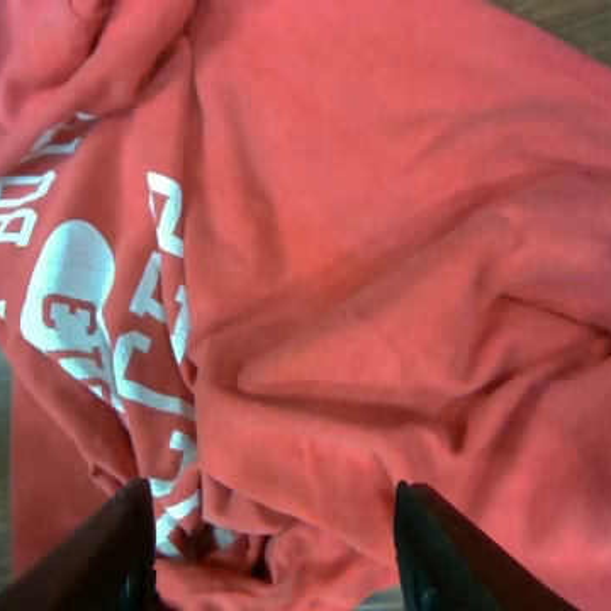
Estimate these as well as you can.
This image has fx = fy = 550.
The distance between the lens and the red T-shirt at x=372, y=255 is 9 in.
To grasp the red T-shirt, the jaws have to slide right.
